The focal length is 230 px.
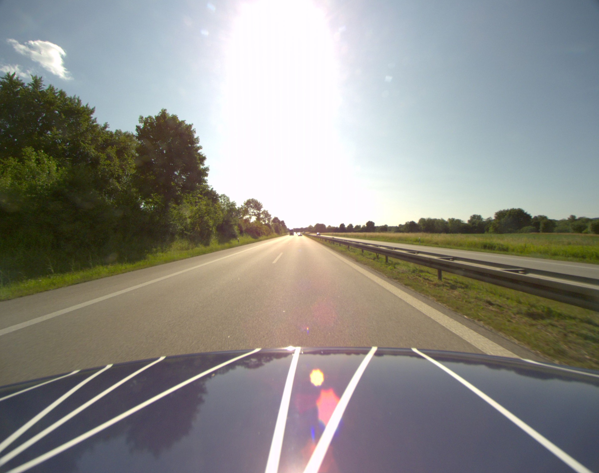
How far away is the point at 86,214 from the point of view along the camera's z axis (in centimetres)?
1294

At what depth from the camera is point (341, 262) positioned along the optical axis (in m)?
12.0

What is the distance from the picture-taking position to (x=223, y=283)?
7.62 m

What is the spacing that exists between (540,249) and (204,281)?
2679 centimetres

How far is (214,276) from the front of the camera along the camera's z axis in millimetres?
8896

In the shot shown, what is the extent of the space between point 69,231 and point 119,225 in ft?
14.9

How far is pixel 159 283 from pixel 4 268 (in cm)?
661

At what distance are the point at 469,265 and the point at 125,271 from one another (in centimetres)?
1667

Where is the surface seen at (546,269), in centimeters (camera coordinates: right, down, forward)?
(1177, 155, 1087)

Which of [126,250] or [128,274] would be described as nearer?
[128,274]

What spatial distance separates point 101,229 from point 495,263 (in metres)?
22.8

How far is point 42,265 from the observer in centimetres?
1000

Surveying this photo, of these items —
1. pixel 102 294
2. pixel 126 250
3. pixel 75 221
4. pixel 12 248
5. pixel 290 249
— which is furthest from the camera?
pixel 290 249

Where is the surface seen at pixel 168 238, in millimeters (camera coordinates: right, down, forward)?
(-12486, 208, 21285)

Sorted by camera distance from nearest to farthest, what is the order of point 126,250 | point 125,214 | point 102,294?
point 102,294
point 126,250
point 125,214

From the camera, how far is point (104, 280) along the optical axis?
345 inches

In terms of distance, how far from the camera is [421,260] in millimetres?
8064

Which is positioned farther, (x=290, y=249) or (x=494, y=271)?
(x=290, y=249)

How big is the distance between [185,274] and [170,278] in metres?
0.90

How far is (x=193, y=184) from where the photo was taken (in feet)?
75.5

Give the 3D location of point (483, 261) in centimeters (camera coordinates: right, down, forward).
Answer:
(1088, 146, 1346)

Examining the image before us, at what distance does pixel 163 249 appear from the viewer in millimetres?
19172
